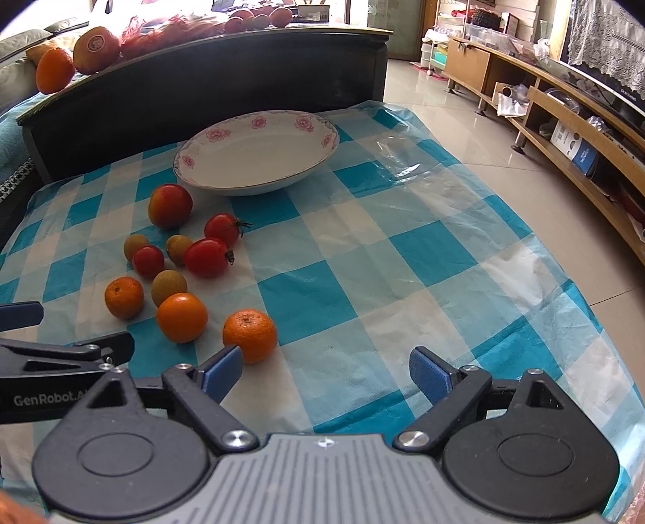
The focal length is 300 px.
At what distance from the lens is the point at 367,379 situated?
16.9 centimetres

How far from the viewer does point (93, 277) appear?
0.214 metres

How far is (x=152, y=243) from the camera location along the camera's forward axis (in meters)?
0.240

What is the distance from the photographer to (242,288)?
21.2cm

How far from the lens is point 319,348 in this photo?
0.183 meters

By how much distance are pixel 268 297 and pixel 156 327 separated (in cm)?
8.6

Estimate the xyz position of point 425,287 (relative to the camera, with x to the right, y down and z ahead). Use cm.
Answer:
(7.1, 0.5, 20.7)

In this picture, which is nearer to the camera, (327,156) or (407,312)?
(407,312)

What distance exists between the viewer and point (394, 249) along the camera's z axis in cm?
23.0

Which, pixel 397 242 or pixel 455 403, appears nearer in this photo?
pixel 455 403

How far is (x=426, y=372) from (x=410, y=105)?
1.493 m

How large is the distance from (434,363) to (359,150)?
11.20 inches

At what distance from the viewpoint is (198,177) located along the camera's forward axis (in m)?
0.280

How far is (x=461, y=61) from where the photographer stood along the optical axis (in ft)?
3.872

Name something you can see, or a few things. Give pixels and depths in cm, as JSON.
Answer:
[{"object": "orange", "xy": [250, 335], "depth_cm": 16.2}, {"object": "plate", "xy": [258, 155], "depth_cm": 31.4}]

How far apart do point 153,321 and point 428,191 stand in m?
0.266

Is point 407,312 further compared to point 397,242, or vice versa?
point 397,242

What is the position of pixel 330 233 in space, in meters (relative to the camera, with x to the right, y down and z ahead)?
(0.004, -0.037, 0.243)
